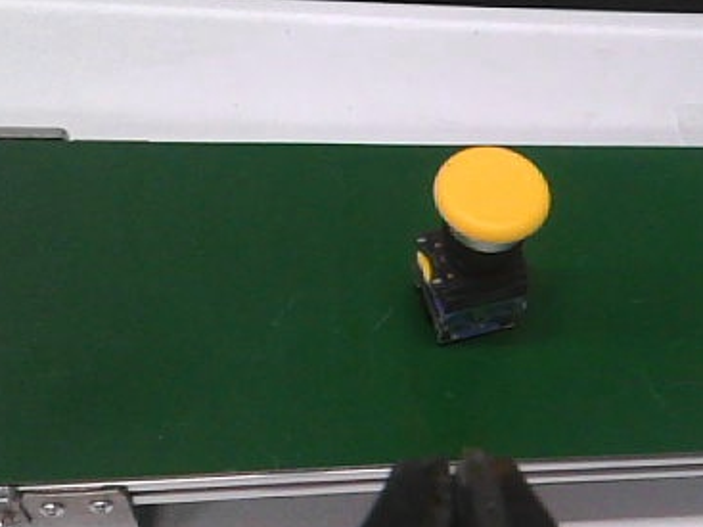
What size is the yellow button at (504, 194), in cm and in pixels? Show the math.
True size ~ 3.7 cm
Edge pixels: (435, 194), (548, 194)
Size in the image = 548 - 435 = 113 px
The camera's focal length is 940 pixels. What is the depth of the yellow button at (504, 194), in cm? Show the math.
Distance from the camera = focal length * true size / size in the image = 940 * 3.7 / 113 = 30.8 cm
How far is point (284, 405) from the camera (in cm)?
33.6
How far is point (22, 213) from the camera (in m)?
0.363
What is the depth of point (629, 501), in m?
0.409
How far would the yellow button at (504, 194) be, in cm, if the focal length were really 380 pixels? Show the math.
Distance from the camera = focal length * true size / size in the image = 380 * 3.7 / 113 = 12.4 cm
